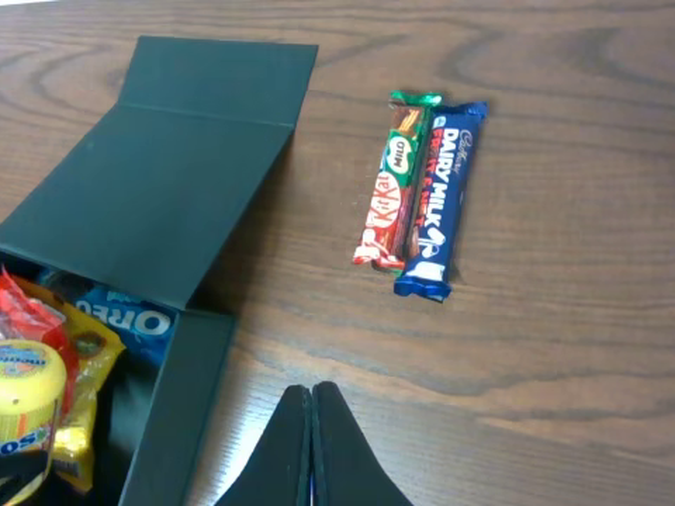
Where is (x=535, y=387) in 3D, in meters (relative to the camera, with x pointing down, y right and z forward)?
(0.087, 0.127, 0.304)

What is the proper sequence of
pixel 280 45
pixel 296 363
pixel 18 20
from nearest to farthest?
pixel 296 363
pixel 280 45
pixel 18 20

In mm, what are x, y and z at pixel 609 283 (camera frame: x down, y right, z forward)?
(19, 174, 304)

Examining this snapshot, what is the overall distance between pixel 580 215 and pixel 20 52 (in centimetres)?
59.9

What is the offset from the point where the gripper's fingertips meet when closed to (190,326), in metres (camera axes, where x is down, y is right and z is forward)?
(0.016, -0.093, 0.209)

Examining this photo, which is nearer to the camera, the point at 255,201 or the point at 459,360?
the point at 459,360

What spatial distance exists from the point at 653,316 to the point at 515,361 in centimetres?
8.6

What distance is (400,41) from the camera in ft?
1.23

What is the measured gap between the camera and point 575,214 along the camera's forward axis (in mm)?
317

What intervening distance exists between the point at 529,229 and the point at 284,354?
0.20 m

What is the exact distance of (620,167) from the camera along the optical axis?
0.32 m

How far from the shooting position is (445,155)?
32.6 centimetres

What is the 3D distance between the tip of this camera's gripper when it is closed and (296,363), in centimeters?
25.9

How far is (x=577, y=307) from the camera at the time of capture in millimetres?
307

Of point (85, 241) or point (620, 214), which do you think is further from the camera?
point (85, 241)

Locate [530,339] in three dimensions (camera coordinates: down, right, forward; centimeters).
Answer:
(5.7, 12.7, 31.0)

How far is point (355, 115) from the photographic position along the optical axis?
1.224 feet

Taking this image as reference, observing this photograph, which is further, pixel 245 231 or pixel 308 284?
pixel 245 231

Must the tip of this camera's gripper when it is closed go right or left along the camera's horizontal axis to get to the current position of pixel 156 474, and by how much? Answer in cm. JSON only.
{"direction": "left", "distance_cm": 11.8}

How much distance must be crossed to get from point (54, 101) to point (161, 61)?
0.454ft

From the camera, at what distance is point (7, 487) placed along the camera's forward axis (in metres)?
0.25

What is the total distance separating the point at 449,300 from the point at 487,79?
16.9 cm

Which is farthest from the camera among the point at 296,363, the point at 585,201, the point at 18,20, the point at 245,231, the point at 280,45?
the point at 18,20

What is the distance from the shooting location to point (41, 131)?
46.6cm

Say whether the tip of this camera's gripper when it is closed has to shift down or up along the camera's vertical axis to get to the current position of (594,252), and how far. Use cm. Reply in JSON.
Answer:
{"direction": "up", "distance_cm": 3.5}

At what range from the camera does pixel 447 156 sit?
1.067ft

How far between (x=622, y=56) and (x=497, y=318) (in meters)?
0.20
